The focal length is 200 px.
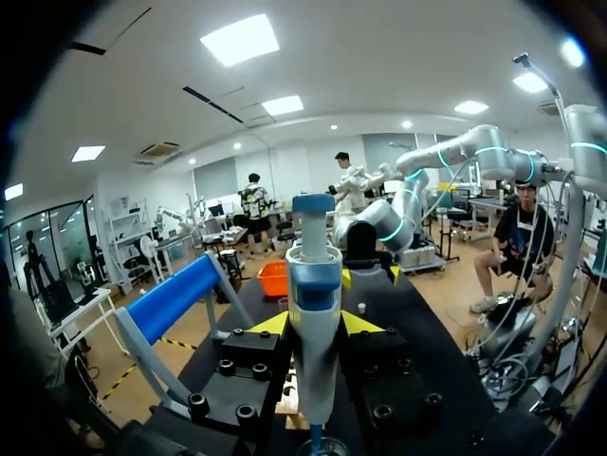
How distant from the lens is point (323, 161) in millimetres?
5203

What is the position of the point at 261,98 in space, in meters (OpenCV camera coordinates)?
(-0.773, -2.056, 2.383)

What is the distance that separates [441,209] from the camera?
218.6 centimetres

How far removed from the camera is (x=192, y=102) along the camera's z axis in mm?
1832

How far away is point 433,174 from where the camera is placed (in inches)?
192.58

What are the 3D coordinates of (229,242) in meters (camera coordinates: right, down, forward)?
(-0.876, 0.052, 1.986)

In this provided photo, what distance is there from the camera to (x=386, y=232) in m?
0.571

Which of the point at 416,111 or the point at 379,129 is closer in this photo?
the point at 416,111

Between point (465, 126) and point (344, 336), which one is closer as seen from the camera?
point (344, 336)

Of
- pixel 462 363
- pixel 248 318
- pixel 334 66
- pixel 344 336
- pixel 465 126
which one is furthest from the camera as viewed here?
pixel 465 126

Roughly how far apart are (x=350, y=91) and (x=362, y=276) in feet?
9.951

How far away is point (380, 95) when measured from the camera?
8.699 feet

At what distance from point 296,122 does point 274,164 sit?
6.262 feet

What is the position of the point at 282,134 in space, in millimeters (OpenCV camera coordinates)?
(-736, -2413, 4235)

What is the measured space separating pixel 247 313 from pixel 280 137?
4.785 meters

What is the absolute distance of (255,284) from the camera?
855mm

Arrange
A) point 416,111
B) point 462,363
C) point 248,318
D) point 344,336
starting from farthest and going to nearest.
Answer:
point 416,111 → point 248,318 → point 462,363 → point 344,336

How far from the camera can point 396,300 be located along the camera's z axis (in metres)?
0.597

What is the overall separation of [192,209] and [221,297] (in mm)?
1567

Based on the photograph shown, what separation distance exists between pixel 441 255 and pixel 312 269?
2.883 metres

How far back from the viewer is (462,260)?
7.480ft

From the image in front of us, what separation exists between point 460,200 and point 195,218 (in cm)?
501.4

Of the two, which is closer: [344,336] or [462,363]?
[344,336]
